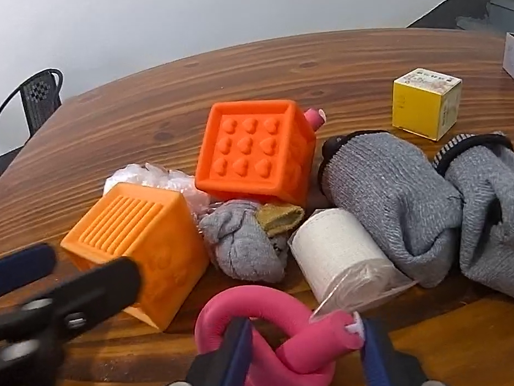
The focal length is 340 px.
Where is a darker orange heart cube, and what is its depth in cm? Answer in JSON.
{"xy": [256, 150], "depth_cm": 17.6}
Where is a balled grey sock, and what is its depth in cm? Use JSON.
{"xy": [240, 243], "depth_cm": 16.2}
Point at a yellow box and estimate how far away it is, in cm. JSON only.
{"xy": [427, 102], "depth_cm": 24.0}
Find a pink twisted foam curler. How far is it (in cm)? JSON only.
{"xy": [289, 348], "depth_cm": 12.3}
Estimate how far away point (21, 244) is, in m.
0.234
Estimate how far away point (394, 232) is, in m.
0.141
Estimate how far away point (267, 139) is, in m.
0.172
